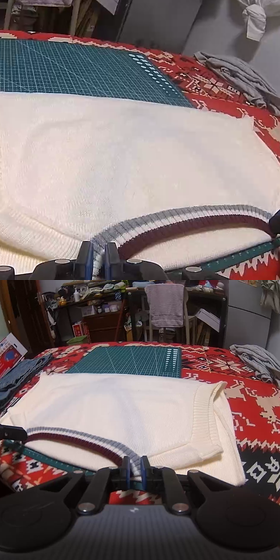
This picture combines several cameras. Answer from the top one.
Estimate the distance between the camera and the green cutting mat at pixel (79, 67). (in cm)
40.3 cm
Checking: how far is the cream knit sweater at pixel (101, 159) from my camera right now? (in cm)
22.7 cm
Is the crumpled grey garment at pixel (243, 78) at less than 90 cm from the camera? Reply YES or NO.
YES
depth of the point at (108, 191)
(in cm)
20.2 cm
